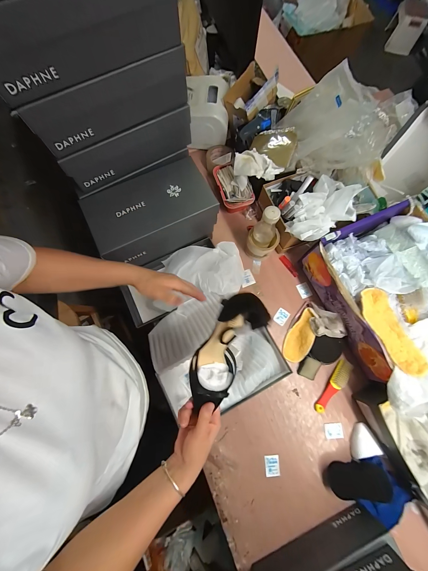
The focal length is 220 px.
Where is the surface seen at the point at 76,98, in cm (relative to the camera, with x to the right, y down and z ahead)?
(-22.5, -30.6, 35.3)

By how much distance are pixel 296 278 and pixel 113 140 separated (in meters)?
0.58

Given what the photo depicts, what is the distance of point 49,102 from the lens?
340 millimetres

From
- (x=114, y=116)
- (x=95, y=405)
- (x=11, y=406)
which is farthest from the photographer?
(x=114, y=116)

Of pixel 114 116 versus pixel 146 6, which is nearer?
pixel 146 6

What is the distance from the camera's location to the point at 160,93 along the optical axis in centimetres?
40.7

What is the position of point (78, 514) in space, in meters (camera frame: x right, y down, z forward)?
(-0.146, 0.246, 0.231)

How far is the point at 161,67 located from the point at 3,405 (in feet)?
1.74

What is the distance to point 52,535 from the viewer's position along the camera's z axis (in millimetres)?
196

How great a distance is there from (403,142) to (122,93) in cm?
71.1

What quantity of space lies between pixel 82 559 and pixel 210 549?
2.644ft

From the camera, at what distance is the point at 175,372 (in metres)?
0.59

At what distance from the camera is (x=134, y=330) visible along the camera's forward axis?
3.971 ft

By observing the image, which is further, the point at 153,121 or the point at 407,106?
the point at 407,106

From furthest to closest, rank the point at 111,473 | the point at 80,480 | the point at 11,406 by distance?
1. the point at 111,473
2. the point at 80,480
3. the point at 11,406

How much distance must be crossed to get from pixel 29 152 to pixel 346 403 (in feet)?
7.37

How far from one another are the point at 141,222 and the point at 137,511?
52.0cm

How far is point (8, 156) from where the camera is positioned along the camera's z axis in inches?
58.26

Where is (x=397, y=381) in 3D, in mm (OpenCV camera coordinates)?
(391, 204, 459)

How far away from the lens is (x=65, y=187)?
1.67 m

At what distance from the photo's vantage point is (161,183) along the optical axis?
52.9cm

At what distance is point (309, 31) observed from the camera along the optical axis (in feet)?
4.64

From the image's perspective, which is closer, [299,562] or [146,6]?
[146,6]
